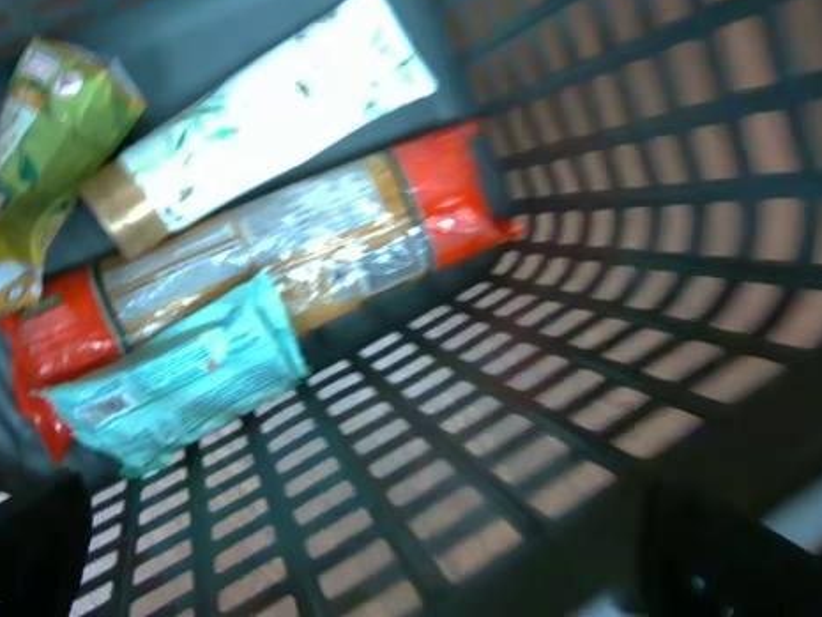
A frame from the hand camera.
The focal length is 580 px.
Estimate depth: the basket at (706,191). 24.5cm
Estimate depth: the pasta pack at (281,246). 32.5cm
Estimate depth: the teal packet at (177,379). 30.1cm
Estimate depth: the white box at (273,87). 31.5cm
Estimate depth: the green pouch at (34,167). 26.8cm
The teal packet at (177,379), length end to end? 12.8cm
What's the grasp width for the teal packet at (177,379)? 6.1cm
